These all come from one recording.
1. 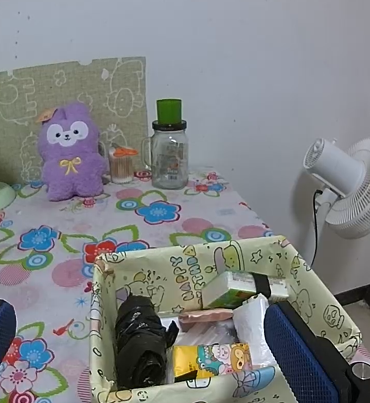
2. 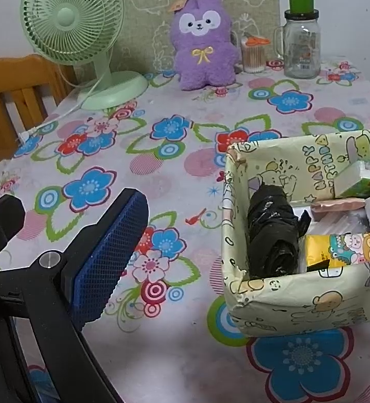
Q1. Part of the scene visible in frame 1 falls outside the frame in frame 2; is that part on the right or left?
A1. right

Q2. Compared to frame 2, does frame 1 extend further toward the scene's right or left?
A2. right

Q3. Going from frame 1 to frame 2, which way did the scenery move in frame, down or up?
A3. up

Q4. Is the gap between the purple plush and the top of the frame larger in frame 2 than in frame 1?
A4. no

